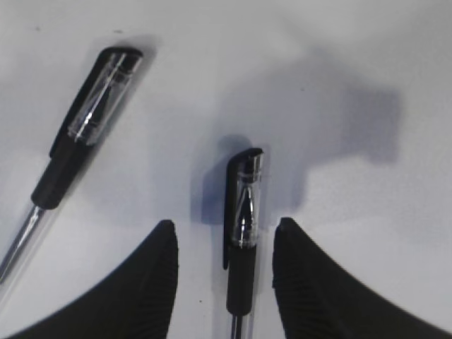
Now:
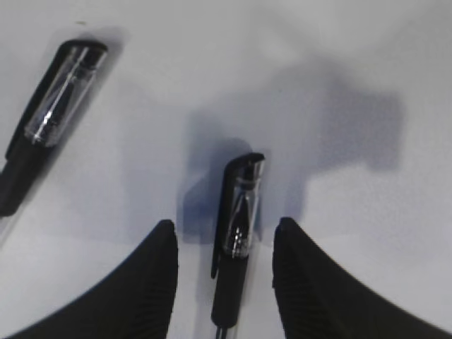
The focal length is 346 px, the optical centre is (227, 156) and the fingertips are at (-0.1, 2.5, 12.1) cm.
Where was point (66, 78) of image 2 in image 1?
[106, 82]
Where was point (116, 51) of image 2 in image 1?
[150, 56]
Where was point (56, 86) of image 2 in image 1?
[96, 90]
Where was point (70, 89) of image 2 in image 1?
[109, 92]
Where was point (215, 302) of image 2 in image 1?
[229, 292]
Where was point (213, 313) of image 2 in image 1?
[228, 303]
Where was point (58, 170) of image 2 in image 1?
[96, 166]
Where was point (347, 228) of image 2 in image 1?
[350, 217]
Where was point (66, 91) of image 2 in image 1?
[105, 94]
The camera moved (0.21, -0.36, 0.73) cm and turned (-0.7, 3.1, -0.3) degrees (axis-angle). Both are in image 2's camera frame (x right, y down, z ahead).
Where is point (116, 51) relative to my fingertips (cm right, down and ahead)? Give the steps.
In image 1: (150, 56)
Lens distortion: small
With the camera's turn undone = (150, 56) rotated by (0.7, -3.1, 0.3) degrees = (130, 50)
Parallax in x = 130 - 116 = 14 px
Pixels from centre = 130 - 227 = -97 px
Depth = (focal length × move right - pixels from centre × move ahead) / parallax = (346 × 0.21 - (-97) × 0.73) / 14 = (72.66 - (-70.81)) / 14 = 143.47 / 14 = 10.2 cm
Right of the camera = (x - centre x) × depth / focal length = (116 - 227) × 10.2 / 346 = -3.3 cm
Down from the camera = (y - centre y) × depth / focal length = (51 - 156) × 10.2 / 346 = -3.1 cm
From the fingertips = (right, down, depth) - fingertips = (-3.3, -3.1, 10.2) - (-0.1, 2.5, 12.1) = (-3.2, -5.6, -1.9) cm
Is that point where the fingertips would close? no
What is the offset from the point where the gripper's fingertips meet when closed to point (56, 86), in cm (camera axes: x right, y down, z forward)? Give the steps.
In image 1: (96, 90)
Lens distortion: small
With the camera's turn undone = (96, 90) rotated by (0.7, -3.1, 0.3) degrees = (74, 83)
Parallax in x = 74 - 56 = 18 px
Pixels from centre = 74 - 227 = -153 px
Depth = (focal length × move right - pixels from centre × move ahead) / parallax = (346 × 0.21 - (-153) × 0.73) / 18 = (72.66 - (-111.69)) / 18 = 184.35 / 18 = 10.2 cm
Right of the camera = (x - centre x) × depth / focal length = (56 - 227) × 10.2 / 346 = -5.0 cm
Down from the camera = (y - centre y) × depth / focal length = (86 - 156) × 10.2 / 346 = -2.1 cm
From the fingertips = (right, down, depth) - fingertips = (-5.0, -2.1, 10.2) - (-0.1, 2.5, 12.1) = (-4.9, -4.6, -1.9) cm
Is that point where the fingertips would close? no
